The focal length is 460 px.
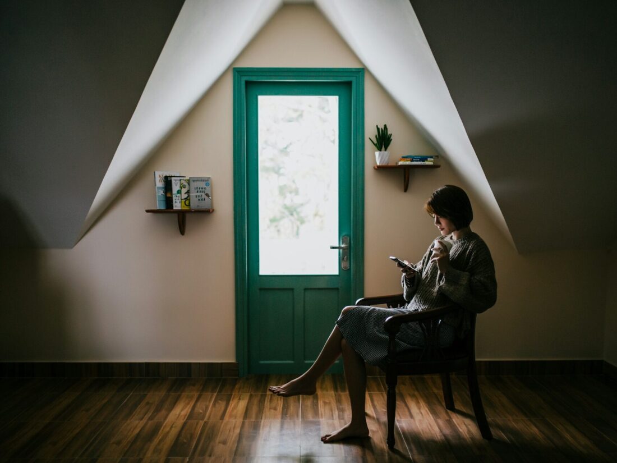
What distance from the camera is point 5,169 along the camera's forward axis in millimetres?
2900

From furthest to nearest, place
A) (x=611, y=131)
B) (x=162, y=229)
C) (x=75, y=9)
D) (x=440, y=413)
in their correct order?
(x=162, y=229) → (x=440, y=413) → (x=611, y=131) → (x=75, y=9)

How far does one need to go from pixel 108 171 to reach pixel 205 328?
1.35 metres

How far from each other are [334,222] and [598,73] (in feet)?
6.38

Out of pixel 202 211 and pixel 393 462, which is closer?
pixel 393 462

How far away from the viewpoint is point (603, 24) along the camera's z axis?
1.92 meters

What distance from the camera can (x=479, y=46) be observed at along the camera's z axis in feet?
6.90

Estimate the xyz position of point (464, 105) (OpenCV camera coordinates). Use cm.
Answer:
(82, -67, 244)

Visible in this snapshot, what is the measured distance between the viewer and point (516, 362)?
11.5 ft

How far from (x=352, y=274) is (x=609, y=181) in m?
1.76

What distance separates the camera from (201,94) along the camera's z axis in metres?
3.30

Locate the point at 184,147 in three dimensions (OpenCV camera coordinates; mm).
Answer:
(-921, -619, 3414)

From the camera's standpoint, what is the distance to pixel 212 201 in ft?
11.3

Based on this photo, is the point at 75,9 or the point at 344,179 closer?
the point at 75,9

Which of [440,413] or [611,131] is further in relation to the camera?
[440,413]

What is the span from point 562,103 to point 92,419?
3.17 metres

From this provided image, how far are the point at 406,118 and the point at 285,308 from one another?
67.4 inches

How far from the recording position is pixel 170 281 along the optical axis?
349cm

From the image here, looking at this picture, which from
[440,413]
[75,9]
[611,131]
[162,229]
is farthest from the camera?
[162,229]

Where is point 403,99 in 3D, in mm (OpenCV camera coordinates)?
(662, -923, 3225)

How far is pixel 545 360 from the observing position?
3.51 meters

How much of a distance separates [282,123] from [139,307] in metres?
1.77

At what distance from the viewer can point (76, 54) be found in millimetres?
2211
